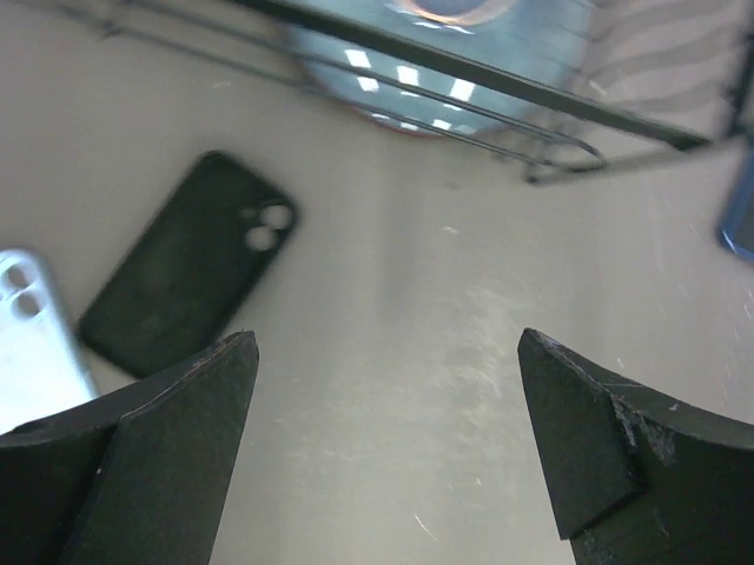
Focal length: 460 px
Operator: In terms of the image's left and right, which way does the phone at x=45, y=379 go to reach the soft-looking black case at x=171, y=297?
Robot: right
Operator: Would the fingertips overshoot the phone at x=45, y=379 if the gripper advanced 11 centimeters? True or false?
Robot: True.
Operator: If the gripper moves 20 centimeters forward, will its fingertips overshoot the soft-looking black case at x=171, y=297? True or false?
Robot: True.
